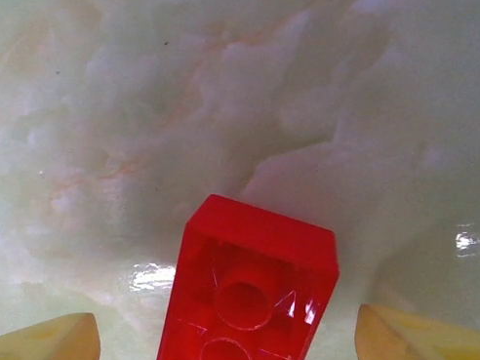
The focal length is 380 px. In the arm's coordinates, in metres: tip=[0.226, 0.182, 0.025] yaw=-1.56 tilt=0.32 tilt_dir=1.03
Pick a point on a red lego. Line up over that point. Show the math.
Red lego: at (257, 275)
Where the gripper would land: (226, 327)
Offset right in the image: about 0.009 m
Offset up in the image: about 0.019 m
Image right, in the arm's axes = (cos(yaw), sin(yaw)) = (cos(-1.56), sin(-1.56)) = (0.011, -1.000)
Image up, in the arm's axes = (-sin(yaw), cos(yaw)) = (1.000, 0.011)
Move = offset right * image right + offset up * image up = 0.009 * (0.011, -1.000) + 0.019 * (1.000, 0.011) = (0.019, -0.009) m
Target = tip + move = (0.226, 0.182) + (0.019, -0.009) = (0.245, 0.173) m
Length of the move = sqrt(0.019^2 + (-0.009)^2) = 0.021 m
Already lined up (within 0.02 m)? 0.021 >= 0.02, so no
